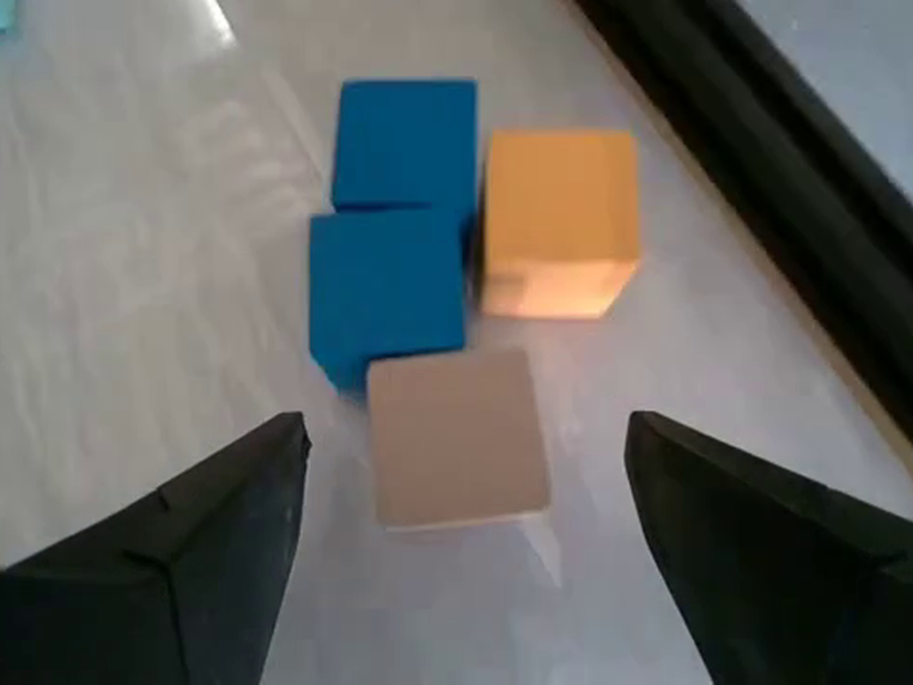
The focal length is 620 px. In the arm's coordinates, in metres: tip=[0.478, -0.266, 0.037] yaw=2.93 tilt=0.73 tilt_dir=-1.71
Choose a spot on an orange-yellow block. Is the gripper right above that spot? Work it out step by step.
Orange-yellow block: at (558, 219)
Going straight down, the gripper lands at: (458, 475)
Gap right in the image ≈ 0.019 m
Gap up in the image ≈ 0.041 m
Image right, in the arm's axes = (cos(yaw), sin(yaw)) = (cos(2.93), sin(2.93)) = (-0.978, 0.210)
Image up, in the arm's axes = (-sin(yaw), cos(yaw)) = (-0.210, -0.978)
Move = gap right × image right + gap up × image up = 0.019 × (-0.978, 0.210) + 0.041 × (-0.210, -0.978) = (-0.027, -0.036) m
New position = tip + move = (0.478, -0.266) + (-0.027, -0.036) = (0.451, -0.302) m
Distance to move = √((-0.027)² + (-0.036)²) = 0.045 m
Lined up (within 0.02 m)? 0.045 ≥ 0.02, so no
